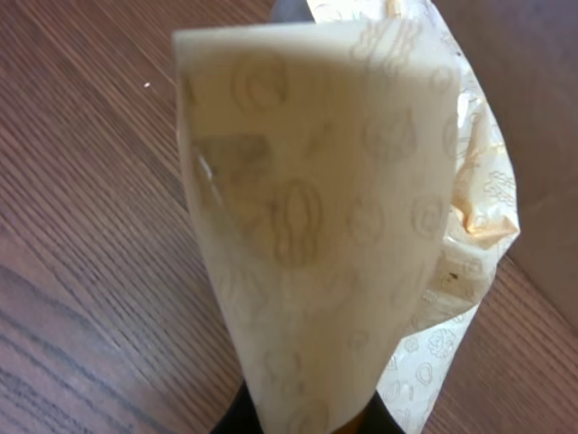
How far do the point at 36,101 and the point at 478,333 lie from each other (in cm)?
34.2

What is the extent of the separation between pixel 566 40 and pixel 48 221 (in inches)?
12.36

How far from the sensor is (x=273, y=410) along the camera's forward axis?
6.2 cm

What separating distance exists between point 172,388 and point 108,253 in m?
0.087

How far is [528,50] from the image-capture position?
22.2 centimetres

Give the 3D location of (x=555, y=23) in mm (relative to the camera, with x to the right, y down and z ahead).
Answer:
(148, -107, 203)

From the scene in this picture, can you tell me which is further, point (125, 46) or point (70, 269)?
point (125, 46)

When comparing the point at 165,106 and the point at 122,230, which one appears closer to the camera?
the point at 122,230

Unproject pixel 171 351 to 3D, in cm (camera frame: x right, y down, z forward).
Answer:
(-6.8, 7.8, 23.4)

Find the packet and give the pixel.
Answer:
[313, 242]

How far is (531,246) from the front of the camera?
297 mm

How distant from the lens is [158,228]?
25.3 centimetres

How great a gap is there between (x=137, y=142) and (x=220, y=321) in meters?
0.129

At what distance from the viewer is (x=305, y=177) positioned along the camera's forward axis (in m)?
0.062

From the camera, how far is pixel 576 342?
30.0cm

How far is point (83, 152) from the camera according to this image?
25.6 cm

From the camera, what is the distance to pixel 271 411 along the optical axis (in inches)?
2.42

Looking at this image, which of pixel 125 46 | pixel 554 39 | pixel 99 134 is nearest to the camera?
pixel 554 39
